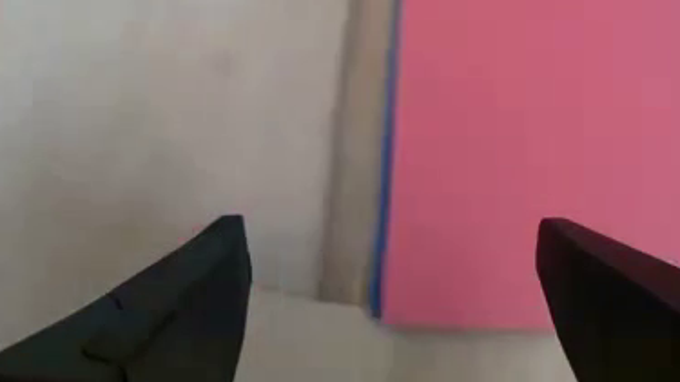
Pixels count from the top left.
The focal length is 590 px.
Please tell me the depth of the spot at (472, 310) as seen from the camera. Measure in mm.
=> I'd say 144 mm.
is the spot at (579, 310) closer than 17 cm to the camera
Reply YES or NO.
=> YES.
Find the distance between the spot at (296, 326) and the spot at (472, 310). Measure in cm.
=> Just about 4 cm.
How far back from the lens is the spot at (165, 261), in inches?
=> About 3 in from the camera.
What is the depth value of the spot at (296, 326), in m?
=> 0.13 m, roughly.
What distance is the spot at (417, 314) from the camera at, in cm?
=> It's about 14 cm away.
